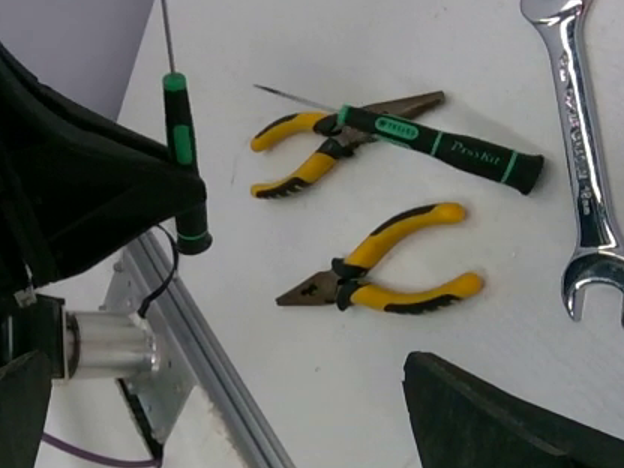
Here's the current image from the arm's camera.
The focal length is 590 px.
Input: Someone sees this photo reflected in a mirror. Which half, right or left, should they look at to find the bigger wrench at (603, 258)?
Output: left
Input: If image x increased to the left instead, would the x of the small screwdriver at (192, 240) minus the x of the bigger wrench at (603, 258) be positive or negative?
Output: positive
